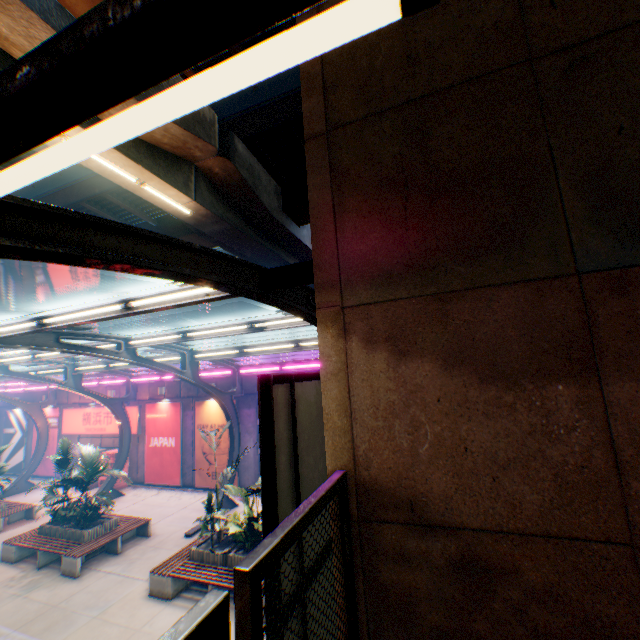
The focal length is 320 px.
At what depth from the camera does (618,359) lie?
1.80 meters

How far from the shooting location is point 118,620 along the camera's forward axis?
7.75 metres

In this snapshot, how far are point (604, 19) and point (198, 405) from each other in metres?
18.5

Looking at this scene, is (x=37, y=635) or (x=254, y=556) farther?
(x=37, y=635)

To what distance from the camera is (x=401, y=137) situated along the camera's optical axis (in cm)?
246

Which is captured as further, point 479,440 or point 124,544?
point 124,544

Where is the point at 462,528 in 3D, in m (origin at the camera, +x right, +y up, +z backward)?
(0.88, -1.29, -1.97)

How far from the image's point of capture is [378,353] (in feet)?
7.55

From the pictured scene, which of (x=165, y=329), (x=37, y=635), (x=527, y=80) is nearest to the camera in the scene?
(x=527, y=80)

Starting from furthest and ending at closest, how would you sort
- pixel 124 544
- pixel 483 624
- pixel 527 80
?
pixel 124 544 → pixel 527 80 → pixel 483 624

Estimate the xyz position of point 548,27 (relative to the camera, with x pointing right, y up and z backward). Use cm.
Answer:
(155, 199, -217)

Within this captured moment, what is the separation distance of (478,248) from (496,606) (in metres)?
2.17

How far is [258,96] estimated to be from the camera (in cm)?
1323

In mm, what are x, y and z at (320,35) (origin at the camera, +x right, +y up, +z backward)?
(1, 758, -853)

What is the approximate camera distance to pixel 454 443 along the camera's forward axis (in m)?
2.05

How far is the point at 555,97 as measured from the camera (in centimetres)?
210

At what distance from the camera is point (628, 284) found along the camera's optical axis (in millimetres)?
1833

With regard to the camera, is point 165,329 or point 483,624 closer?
point 483,624

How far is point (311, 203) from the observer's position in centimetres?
267

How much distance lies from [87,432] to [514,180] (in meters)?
25.0

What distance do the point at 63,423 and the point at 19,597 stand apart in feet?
47.8

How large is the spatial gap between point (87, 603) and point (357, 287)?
11713 millimetres

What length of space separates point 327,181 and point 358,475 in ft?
7.48
